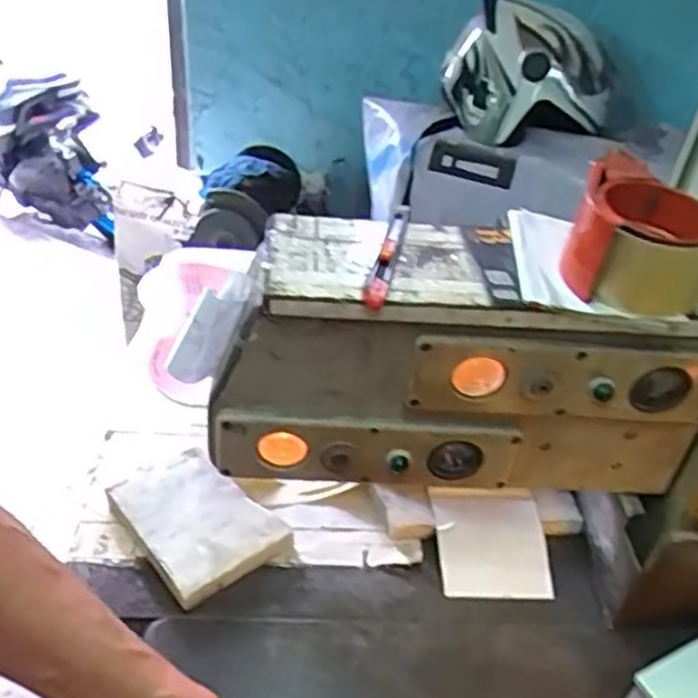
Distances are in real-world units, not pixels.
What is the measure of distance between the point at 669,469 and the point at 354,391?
0.275m

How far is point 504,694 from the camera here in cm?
57.0

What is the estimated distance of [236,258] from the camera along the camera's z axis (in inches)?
43.13

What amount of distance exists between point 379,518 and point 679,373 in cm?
31.2

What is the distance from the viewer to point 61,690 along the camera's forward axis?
0.385 metres

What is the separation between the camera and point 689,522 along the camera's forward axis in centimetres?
60.0

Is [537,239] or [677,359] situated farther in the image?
[537,239]

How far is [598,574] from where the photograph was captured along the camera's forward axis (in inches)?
25.91

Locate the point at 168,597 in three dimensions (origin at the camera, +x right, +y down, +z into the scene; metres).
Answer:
(-0.153, 0.210, 0.609)

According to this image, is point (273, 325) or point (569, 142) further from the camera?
point (569, 142)

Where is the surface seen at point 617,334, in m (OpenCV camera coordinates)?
(0.186, -0.010, 0.499)

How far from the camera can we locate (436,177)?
118.0 cm

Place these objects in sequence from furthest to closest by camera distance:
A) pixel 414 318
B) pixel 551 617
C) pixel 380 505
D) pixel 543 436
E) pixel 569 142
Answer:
pixel 569 142 → pixel 380 505 → pixel 551 617 → pixel 543 436 → pixel 414 318

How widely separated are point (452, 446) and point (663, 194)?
237 mm

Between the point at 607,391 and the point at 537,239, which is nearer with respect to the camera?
the point at 607,391

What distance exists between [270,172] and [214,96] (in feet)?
1.781

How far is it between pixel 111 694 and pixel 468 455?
308 millimetres

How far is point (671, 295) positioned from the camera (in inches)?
21.17

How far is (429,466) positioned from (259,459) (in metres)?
0.135

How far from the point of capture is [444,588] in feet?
2.115

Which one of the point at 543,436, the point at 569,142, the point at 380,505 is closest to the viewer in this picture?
the point at 543,436

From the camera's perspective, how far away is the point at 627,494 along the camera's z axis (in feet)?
2.042

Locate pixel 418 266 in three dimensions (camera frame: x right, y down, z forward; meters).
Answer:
(0.050, -0.059, 0.517)
